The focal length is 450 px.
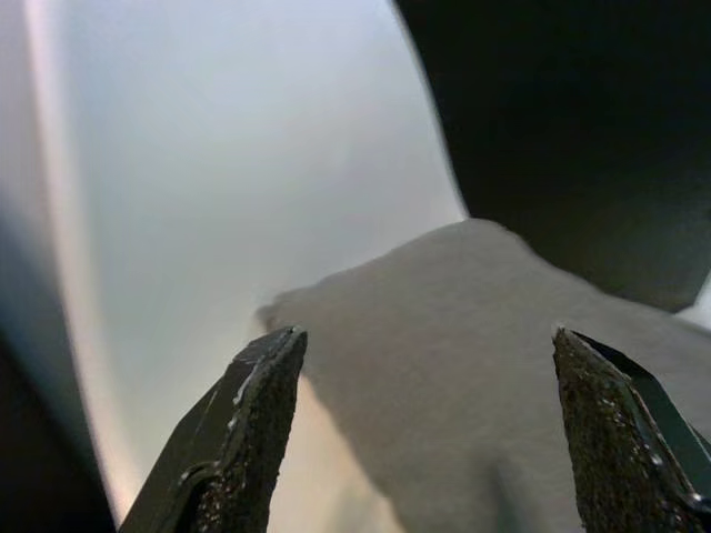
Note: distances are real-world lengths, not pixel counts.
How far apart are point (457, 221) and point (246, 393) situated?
401mm

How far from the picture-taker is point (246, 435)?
0.073 metres

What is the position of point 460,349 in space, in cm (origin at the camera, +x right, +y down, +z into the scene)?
(6.2, 5.2, 28.0)

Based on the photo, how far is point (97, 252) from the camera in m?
0.277

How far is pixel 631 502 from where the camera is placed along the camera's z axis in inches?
2.94

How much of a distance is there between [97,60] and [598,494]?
0.298m

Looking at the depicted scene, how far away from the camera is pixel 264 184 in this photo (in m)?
0.348

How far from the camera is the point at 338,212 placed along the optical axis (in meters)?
0.392

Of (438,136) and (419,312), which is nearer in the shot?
(419,312)

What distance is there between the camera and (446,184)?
44.2 centimetres

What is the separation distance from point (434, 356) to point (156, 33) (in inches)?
10.36

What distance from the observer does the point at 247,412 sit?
0.076 meters

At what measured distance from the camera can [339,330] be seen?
0.326 m

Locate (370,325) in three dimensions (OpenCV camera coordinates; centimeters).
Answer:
(0.7, 4.2, 31.7)

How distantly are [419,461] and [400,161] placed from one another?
0.265 m

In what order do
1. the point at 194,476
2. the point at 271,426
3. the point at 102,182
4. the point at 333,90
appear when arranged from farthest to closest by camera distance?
the point at 333,90 → the point at 102,182 → the point at 271,426 → the point at 194,476

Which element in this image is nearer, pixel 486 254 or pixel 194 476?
pixel 194 476

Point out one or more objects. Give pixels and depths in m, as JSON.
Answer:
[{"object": "pillow", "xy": [500, 389], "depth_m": 0.253}]
